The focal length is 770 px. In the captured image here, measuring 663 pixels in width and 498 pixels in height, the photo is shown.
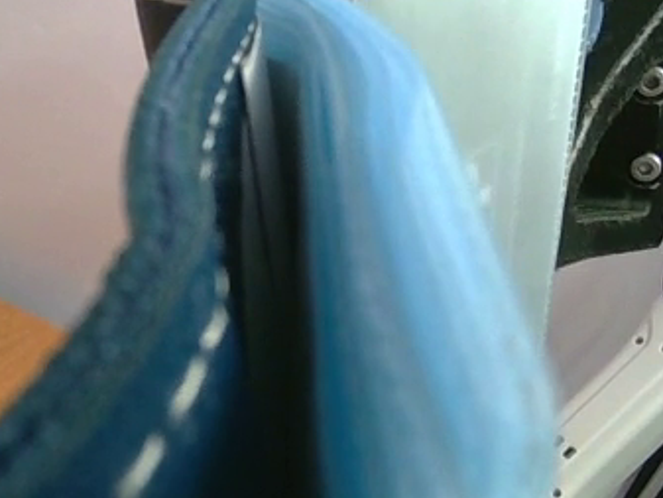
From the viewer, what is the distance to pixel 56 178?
0.769 meters

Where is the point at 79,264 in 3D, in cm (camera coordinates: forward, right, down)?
(79.2, -26.3, 1.6)

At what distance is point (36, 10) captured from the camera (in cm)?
72.6

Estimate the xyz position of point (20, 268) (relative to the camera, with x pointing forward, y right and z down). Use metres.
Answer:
(0.798, -0.329, 0.021)

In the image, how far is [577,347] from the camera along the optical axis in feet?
2.551

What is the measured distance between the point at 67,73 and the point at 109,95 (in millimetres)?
45

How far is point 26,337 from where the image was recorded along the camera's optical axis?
725mm

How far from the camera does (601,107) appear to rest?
0.519 feet

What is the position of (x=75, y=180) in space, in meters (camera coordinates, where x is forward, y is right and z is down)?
(0.768, -0.259, -0.070)

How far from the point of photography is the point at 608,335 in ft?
2.533

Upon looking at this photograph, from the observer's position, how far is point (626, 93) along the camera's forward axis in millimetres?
166

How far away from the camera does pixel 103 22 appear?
2.375ft

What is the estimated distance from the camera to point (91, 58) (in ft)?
2.408
